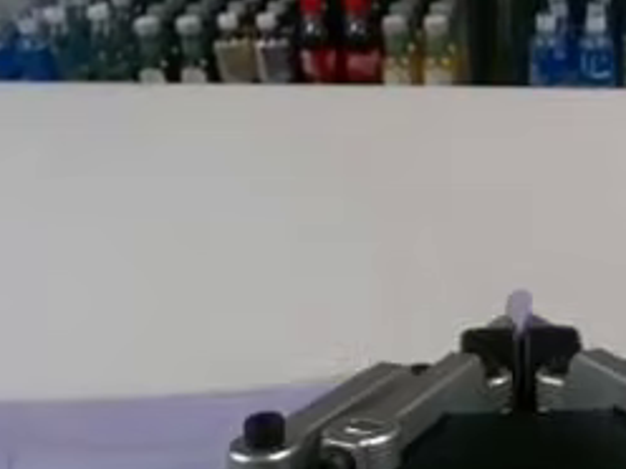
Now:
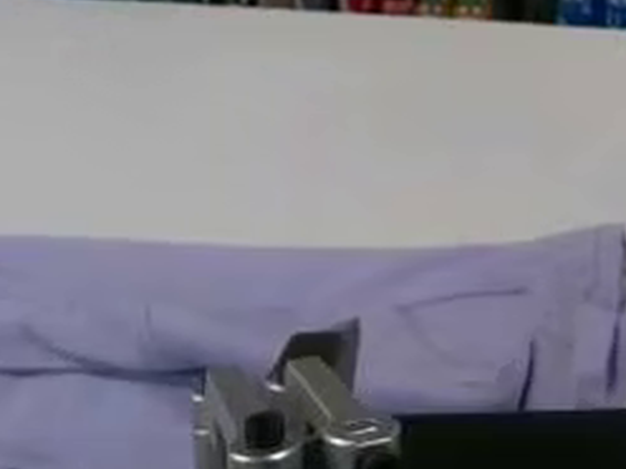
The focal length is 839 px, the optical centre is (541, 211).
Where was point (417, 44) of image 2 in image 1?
[360, 115]
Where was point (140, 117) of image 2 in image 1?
[34, 220]
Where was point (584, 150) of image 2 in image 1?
[546, 235]
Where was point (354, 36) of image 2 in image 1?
[290, 109]
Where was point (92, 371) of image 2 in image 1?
out of view
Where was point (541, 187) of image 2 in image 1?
[496, 287]
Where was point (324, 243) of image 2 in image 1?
[233, 375]
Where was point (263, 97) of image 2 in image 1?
[180, 187]
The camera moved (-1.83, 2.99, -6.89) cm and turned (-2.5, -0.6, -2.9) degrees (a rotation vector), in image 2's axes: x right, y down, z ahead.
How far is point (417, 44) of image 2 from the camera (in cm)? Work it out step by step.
Match in image 1: (360, 115)
Lens distortion: small
With the camera's turn undone = (360, 115) rotated by (2.5, 0.6, 2.9) degrees = (374, 69)
Disparity in x = 374 - 417 = -43 px
Pixels from centre = 374 - 541 = -167 px
Depth = (focal length * move right - pixels from centre * move ahead) / disparity = (839 * (-1.83) - (-167) * (-6.89)) / (-43) = (-1535.37 - 1150.63) / (-43) = -2686 / (-43) = 62.5 cm
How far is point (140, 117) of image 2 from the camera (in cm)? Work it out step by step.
Match in image 1: (34, 220)
Lens distortion: small
With the camera's turn undone = (34, 220) rotated by (2.5, 0.6, 2.9) degrees = (46, 158)
Disparity in x = 46 - 140 = -94 px
Pixels from centre = 46 - 541 = -495 px
Depth = (focal length * move right - pixels from centre * move ahead) / disparity = (839 * (-1.83) - (-495) * (-6.89)) / (-94) = (-1535.37 - 3410.55) / (-94) = -4945.92 / (-94) = 52.6 cm
